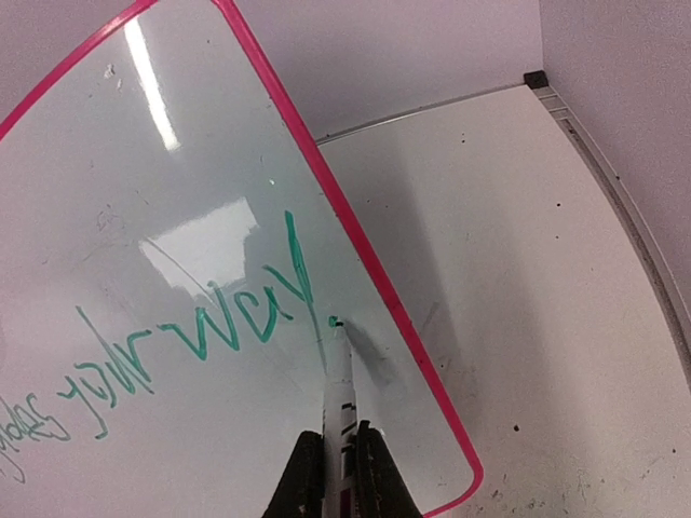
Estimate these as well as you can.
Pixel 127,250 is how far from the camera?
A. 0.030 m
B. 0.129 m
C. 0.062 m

B.

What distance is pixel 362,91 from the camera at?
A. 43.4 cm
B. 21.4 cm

A.

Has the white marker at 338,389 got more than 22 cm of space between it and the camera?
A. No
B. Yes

A.

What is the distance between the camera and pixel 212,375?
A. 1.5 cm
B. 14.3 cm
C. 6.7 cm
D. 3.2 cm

B.

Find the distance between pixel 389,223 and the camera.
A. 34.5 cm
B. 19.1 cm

A.

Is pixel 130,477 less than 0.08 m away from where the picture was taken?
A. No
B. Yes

A.

